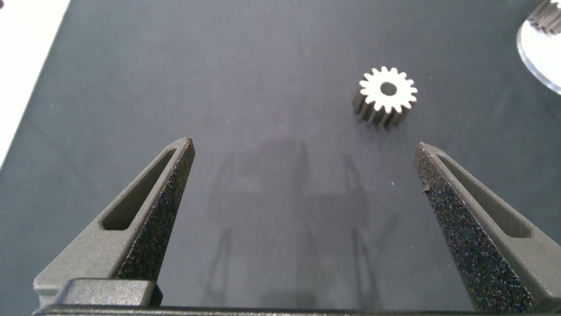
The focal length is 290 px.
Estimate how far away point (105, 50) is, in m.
0.319
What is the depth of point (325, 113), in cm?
28.2
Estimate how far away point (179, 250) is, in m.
0.231
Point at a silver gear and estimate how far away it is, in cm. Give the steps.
Pixel: (384, 99)
Endpoints: (366, 121), (400, 73)
Size in pixels = √((400 − 366)² + (121 − 73)²) = 59 px
Real size ≈ 5.3 cm
Depth = focal length × real size / size in pixels = 290 × 5.3 / 59 = 26.1 cm
